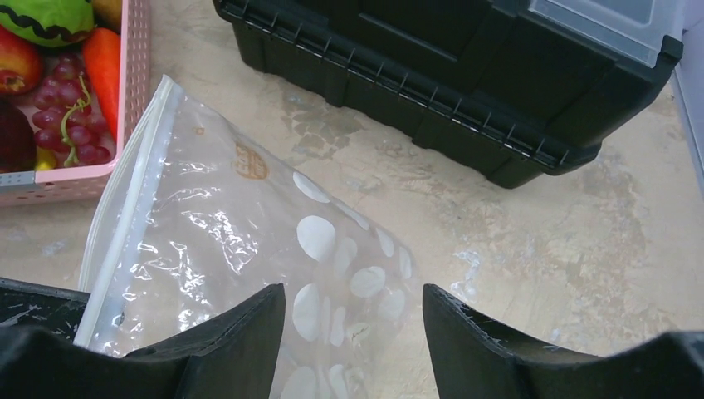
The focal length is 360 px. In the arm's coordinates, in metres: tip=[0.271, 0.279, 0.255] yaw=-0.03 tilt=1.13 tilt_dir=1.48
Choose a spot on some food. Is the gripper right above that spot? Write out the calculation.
Food: pixel (21, 61)
Where the gripper would land: (327, 330)
Gap right in the image ≈ -0.314 m
Gap up in the image ≈ 0.249 m
Image right, in the arm's axes = (cos(yaw), sin(yaw)) = (cos(-0.03), sin(-0.03)) = (1.000, -0.030)
Image up, in the arm's axes = (-sin(yaw), cos(yaw)) = (0.030, 1.000)
Move = gap right × image right + gap up × image up = -0.314 × (1.000, -0.030) + 0.249 × (0.030, 1.000) = (-0.307, 0.258) m
Target = tip + move = (0.271, 0.279) + (-0.307, 0.258) = (-0.036, 0.537) m
Length of the move = √((-0.307)² + 0.258²) = 0.401 m
Lined up (within 0.02 m)? 0.401 ≥ 0.02, so no
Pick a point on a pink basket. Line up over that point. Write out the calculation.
Pink basket: pixel (71, 183)
Where the gripper would land: (327, 330)
Gap right in the image ≈ -0.226 m
Gap up in the image ≈ 0.114 m
Image right, in the arm's axes = (cos(yaw), sin(yaw)) = (cos(-0.03), sin(-0.03)) = (1.000, -0.030)
Image up, in the arm's axes = (-sin(yaw), cos(yaw)) = (0.030, 1.000)
Move = gap right × image right + gap up × image up = -0.226 × (1.000, -0.030) + 0.114 × (0.030, 1.000) = (-0.223, 0.121) m
Target = tip + move = (0.271, 0.279) + (-0.223, 0.121) = (0.048, 0.400) m
Length of the move = √((-0.223)² + 0.121²) = 0.254 m
Lined up before moving (within 0.02 m)? 0.254 ≥ 0.02, so no
